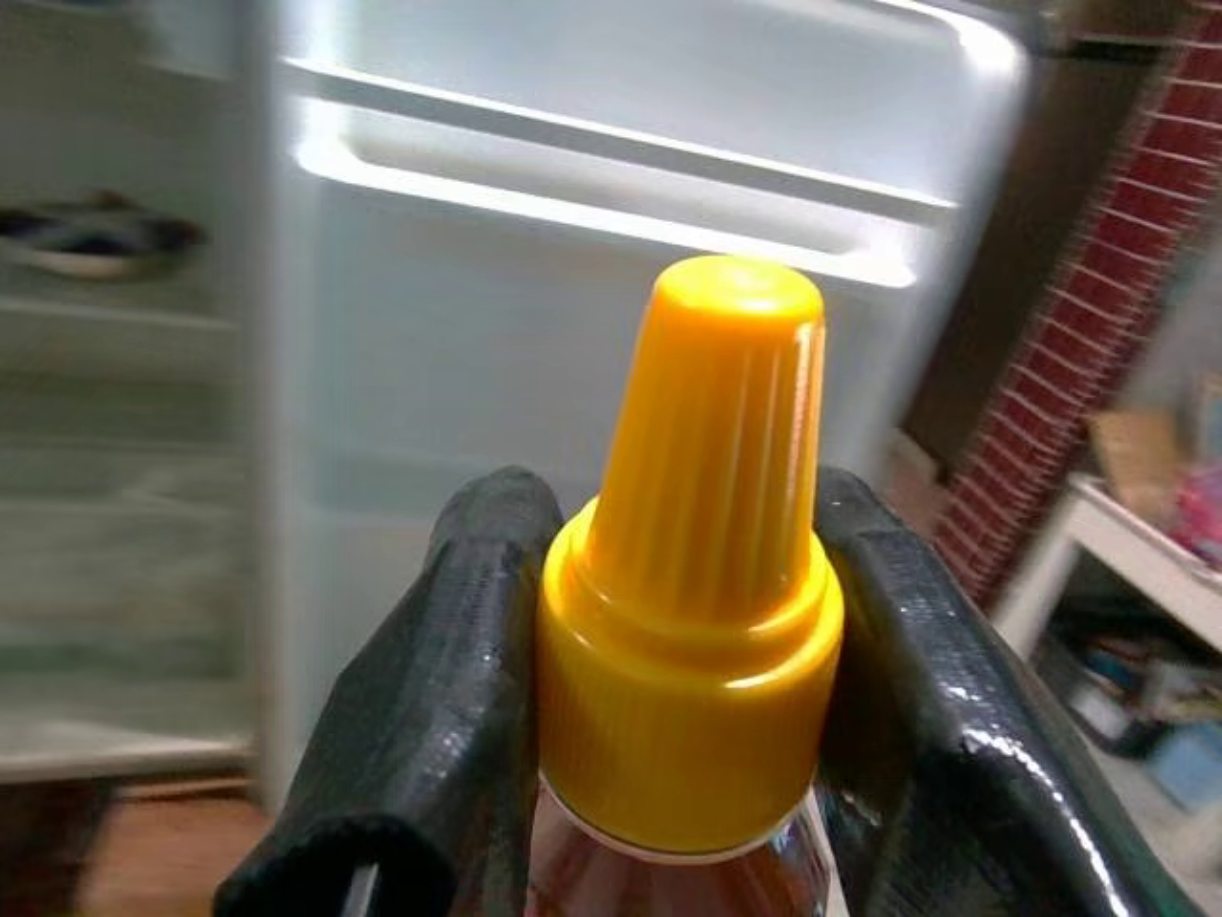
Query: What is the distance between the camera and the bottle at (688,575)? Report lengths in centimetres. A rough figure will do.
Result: 6 centimetres
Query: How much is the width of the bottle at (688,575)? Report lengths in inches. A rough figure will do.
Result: 1 inch
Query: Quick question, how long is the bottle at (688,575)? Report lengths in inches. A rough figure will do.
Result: 2 inches
